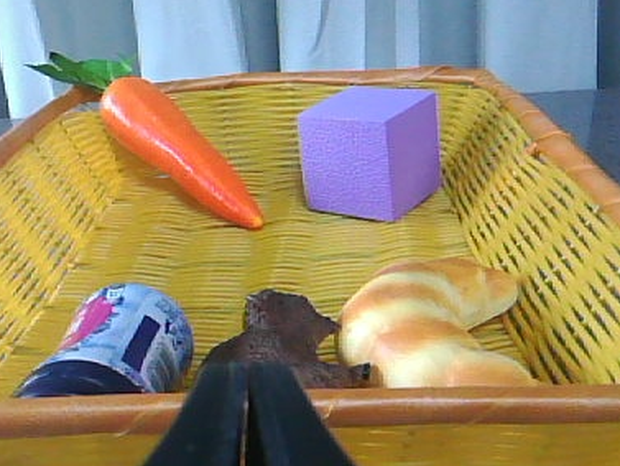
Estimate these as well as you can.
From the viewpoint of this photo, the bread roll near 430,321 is 27.5 cm away.
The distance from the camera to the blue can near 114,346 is 25.9 cm.
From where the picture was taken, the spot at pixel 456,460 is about 21.3 cm away.
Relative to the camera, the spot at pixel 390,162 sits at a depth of 44.5 cm.
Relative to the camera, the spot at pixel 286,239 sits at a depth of 44.9 cm.
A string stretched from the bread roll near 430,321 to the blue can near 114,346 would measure 10.5 cm.
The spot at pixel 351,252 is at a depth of 43.3 cm.
